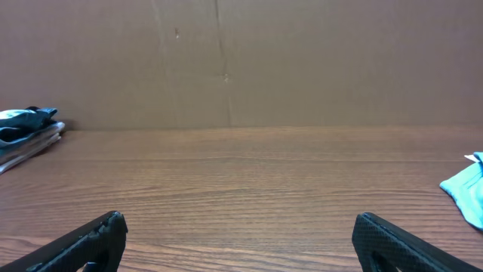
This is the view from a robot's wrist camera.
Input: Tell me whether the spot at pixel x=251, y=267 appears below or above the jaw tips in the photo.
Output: Below
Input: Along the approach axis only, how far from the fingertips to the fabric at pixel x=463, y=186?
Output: 9.1 inches
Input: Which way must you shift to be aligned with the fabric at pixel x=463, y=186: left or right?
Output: Right
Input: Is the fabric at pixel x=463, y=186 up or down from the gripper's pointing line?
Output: Down
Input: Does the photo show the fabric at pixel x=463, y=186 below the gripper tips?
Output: No
